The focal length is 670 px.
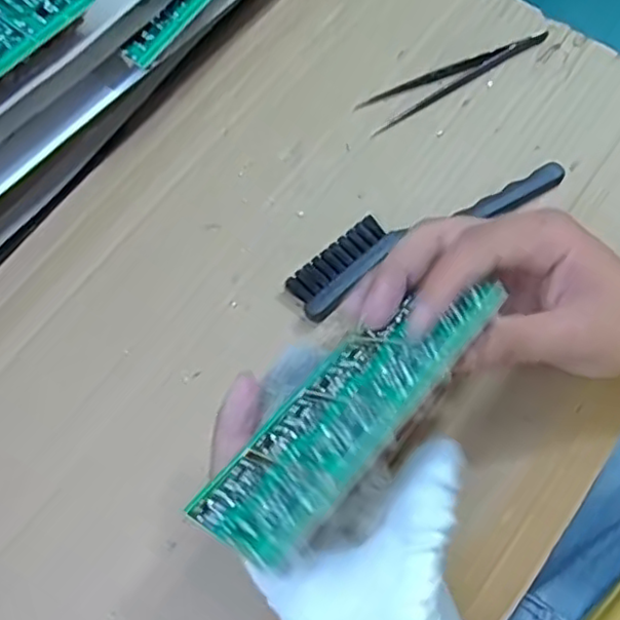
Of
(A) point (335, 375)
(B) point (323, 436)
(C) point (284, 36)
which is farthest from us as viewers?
(C) point (284, 36)

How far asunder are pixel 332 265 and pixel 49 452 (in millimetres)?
169

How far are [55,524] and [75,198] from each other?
178 mm

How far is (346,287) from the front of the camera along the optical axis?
35.9 centimetres

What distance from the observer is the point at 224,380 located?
36.1 centimetres

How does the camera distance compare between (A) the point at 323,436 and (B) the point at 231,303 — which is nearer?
(A) the point at 323,436

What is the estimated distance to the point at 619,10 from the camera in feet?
1.472

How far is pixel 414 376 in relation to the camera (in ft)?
0.829

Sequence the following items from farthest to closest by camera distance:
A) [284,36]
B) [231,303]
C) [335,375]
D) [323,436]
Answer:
[284,36] → [231,303] → [335,375] → [323,436]

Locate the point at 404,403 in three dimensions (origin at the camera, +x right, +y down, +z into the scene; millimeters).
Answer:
(36, 35, 247)

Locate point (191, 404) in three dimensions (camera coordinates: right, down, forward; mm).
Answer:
(-60, 49, 358)

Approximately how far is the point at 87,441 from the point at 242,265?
12.0cm

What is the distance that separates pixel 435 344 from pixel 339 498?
71 millimetres

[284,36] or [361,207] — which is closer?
[361,207]

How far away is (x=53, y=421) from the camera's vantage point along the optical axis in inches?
13.96

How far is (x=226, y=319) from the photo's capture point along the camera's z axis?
372 mm

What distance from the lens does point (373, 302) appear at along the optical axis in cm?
28.8

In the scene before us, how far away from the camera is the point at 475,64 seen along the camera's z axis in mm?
409

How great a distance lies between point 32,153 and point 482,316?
0.251 meters

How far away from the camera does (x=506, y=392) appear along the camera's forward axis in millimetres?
343

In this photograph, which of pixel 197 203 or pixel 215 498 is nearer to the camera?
pixel 215 498

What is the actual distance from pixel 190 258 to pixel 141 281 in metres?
0.029

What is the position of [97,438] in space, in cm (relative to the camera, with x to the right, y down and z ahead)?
(-10.5, 6.5, 35.3)
